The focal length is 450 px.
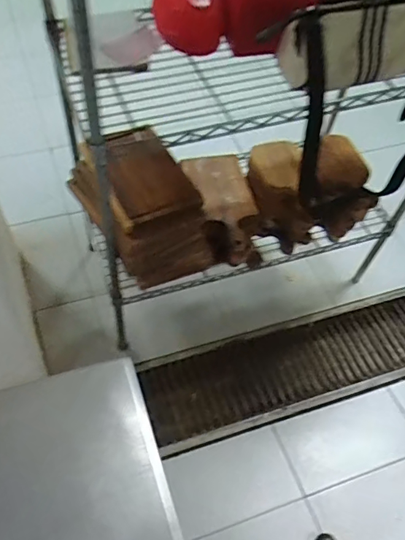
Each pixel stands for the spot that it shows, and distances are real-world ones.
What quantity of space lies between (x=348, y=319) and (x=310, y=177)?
0.71 metres

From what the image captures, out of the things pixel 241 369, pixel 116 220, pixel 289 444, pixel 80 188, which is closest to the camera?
pixel 116 220

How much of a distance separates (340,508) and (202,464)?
408 millimetres

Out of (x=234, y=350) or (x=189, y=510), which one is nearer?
(x=189, y=510)

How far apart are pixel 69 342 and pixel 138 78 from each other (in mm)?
873

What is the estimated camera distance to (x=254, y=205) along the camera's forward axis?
1284 millimetres

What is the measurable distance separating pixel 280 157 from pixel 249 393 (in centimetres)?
77.8

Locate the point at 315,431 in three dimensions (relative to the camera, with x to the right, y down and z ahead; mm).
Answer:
(345, 496, 1362)

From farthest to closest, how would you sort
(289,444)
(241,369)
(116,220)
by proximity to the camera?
(241,369) > (289,444) > (116,220)

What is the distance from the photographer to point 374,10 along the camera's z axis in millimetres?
892

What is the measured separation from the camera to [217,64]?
1025 mm

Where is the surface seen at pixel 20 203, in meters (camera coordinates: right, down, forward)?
(-0.913, -0.331, 2.224)

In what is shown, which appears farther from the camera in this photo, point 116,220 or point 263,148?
point 263,148

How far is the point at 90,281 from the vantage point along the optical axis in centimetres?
168.4

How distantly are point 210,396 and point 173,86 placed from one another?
97.4cm

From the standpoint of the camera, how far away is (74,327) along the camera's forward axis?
1.48 metres

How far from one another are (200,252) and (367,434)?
2.584ft

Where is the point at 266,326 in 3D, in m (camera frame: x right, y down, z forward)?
(0.228, 0.205, 1.614)

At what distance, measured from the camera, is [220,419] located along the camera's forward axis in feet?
4.86

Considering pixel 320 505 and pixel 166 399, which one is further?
pixel 166 399

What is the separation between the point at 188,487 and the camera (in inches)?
47.93

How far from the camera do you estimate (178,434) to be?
56.10 inches

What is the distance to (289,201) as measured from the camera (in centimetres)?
125.2
